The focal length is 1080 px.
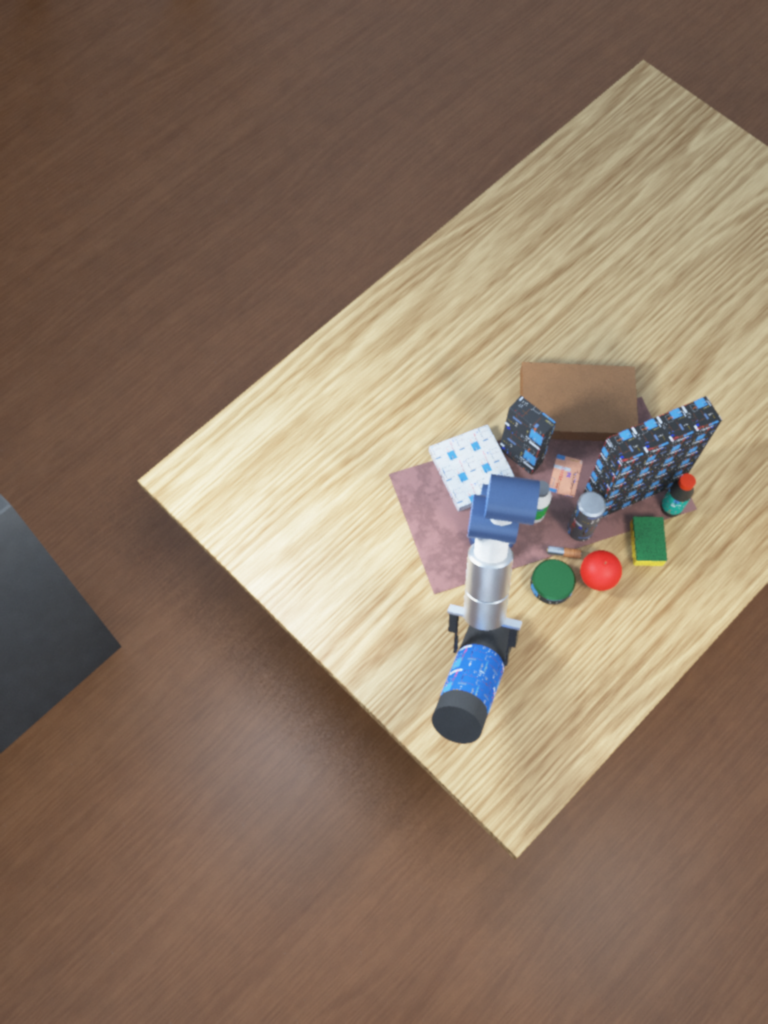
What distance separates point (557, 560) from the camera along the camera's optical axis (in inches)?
82.78

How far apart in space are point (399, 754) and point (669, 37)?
99.79 inches

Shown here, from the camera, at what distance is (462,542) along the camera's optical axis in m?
2.150

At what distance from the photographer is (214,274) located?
10.531ft

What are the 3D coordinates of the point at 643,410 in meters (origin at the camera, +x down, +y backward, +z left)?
(-0.213, -2.270, -0.545)

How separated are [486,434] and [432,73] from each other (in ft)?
5.975

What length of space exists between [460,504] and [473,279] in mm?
558

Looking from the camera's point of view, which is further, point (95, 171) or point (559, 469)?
point (95, 171)

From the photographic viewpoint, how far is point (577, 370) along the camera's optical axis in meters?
2.262

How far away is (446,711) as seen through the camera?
181.0 centimetres

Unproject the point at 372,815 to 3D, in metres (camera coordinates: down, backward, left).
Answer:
(0.732, -2.604, 0.028)

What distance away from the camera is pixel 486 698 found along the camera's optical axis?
6.031ft

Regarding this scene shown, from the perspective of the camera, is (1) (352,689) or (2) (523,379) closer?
(1) (352,689)

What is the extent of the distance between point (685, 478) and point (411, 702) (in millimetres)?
674

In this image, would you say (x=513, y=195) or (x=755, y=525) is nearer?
(x=755, y=525)

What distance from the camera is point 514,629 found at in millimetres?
1854

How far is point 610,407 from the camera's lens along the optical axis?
2.229m

